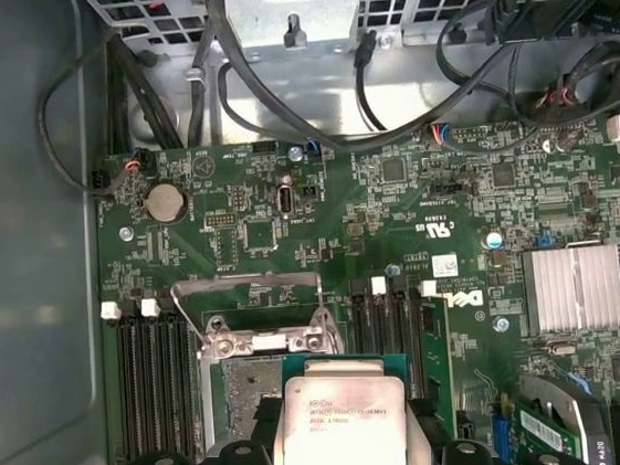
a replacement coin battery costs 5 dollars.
How far into the scene is the spot at [106, 243], counting from the camera? Give it in millimeters. Answer in JSON.
Answer:
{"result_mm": 238}
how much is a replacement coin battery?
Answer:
it costs 5 dollars.
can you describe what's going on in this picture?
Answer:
it's a view down into an open computer case with a green circuit board full of chips, slots and connectors. black cables run across the top, and a gripper at the bottom is holding a processor near an open metal socket.
Find the real distance, not the image one, between the spot at [385, 84] and the motherboard at [410, 197]. Give it in millimeters. Answer in JSON.
Answer:
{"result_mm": 70}
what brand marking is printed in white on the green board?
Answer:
it has a white dell logo printed on it.
What's the camera depth reading for the motherboard at [410, 197]? Give it in millimeters. Answer in JSON.
Answer:
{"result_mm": 233}
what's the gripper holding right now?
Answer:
a computer processor chip
